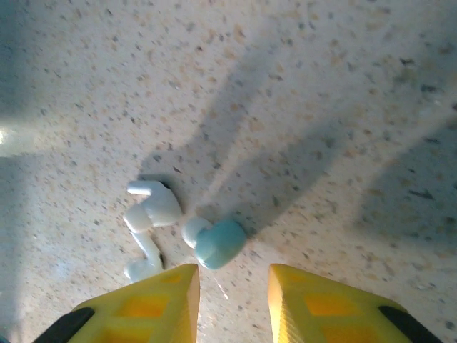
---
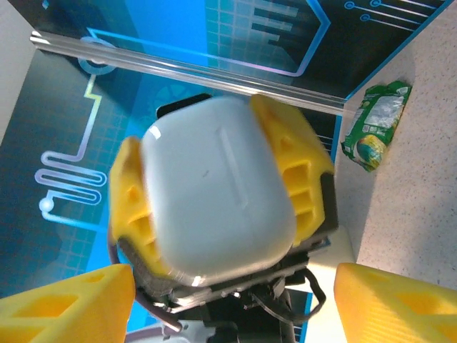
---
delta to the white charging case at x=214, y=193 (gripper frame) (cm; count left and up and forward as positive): (0.6, 3.1, 0.4)
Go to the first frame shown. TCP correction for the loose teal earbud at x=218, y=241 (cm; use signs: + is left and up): (0.5, 0.7)
